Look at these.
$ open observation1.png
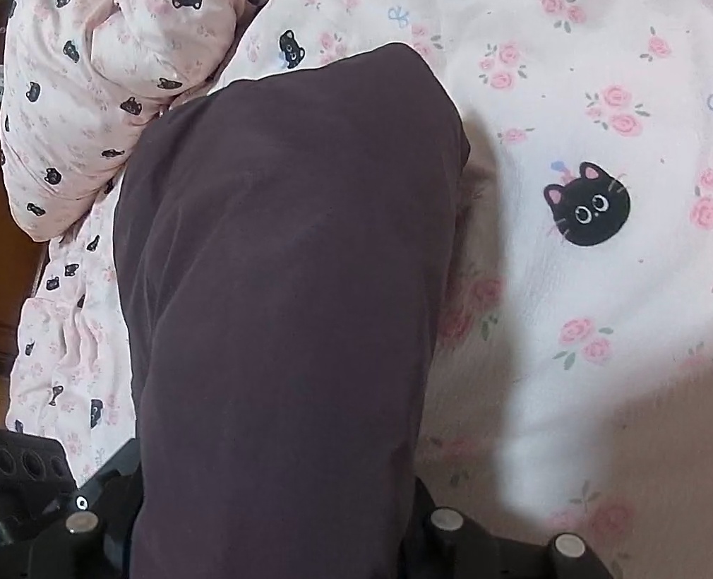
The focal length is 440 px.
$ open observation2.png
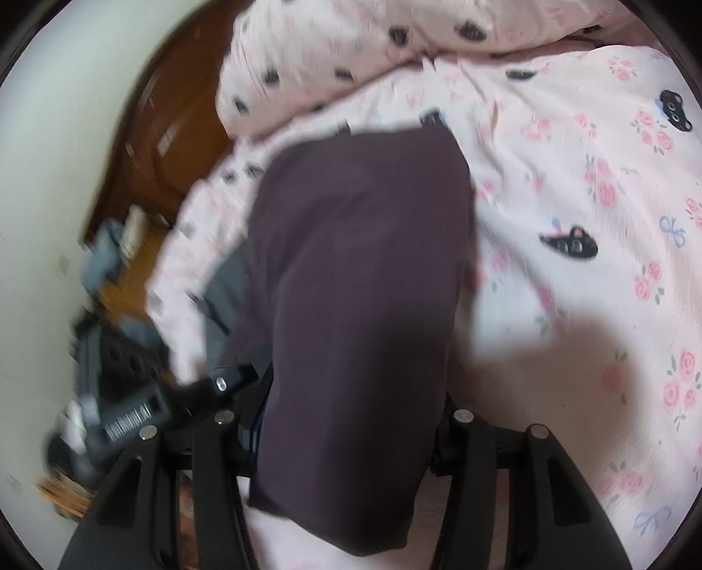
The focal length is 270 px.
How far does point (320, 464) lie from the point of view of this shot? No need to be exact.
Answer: 0.06 metres.
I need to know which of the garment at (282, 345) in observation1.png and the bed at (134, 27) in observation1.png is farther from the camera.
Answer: The bed.
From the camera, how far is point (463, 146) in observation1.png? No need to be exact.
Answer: 0.13 metres.
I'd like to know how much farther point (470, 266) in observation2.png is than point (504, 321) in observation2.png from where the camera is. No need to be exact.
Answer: 0.02 metres.
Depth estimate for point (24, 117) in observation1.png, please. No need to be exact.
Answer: 0.45 metres.
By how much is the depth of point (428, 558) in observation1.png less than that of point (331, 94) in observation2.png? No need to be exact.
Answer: 0.25 metres.
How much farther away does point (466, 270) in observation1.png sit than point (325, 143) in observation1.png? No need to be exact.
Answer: 0.03 metres.
